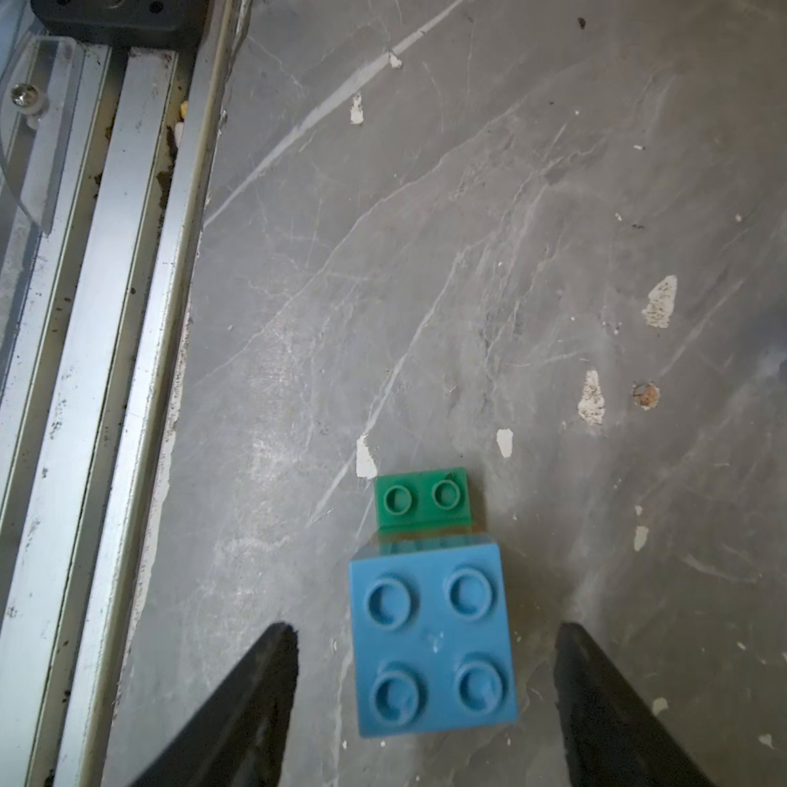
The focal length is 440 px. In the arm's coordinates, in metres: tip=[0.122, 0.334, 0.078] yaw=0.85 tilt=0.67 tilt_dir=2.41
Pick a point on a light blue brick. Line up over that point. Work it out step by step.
Light blue brick: pixel (431, 644)
Where the gripper would land: (418, 648)
Offset right in the picture ~ 0.002 m
Offset up in the picture ~ 0.003 m
Picture right, in the arm's axes = (cos(yaw), sin(yaw)) = (cos(0.85), sin(0.85)) = (0.660, 0.751)
Picture up, in the arm's axes = (-sin(yaw), cos(yaw)) = (-0.751, 0.660)
Move = offset right * picture right + offset up * picture up = 0.002 * (0.660, 0.751) + 0.003 * (-0.751, 0.660) = (-0.001, 0.003) m
Target = tip + move = (0.122, 0.334) + (-0.001, 0.003) = (0.121, 0.337) m
Distance to move = sqrt((-0.001)**2 + 0.003**2) = 0.003 m
Lined up before the move (within 0.02 m)? 0.003 < 0.02, so yes
